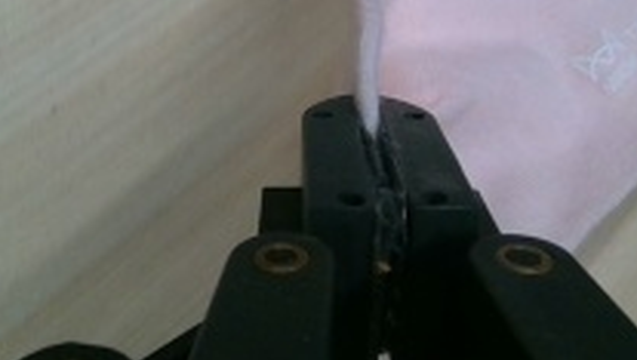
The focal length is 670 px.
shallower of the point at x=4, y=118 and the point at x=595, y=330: The point at x=595, y=330.
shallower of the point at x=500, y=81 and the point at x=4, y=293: The point at x=4, y=293.
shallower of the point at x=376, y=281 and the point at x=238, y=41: The point at x=376, y=281.
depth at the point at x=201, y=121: 134mm.
